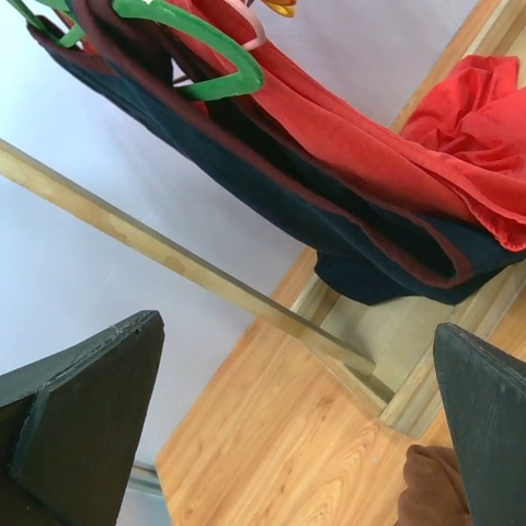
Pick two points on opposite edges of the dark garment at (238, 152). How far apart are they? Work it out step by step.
Physical size: about 40.3 cm
Endpoints: (70, 49), (468, 295)
Size in the image = sqrt((468 - 70)^2 + (295 - 49)^2) = 468 px
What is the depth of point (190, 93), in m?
0.275
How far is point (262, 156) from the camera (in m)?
0.317
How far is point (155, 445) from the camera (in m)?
0.781
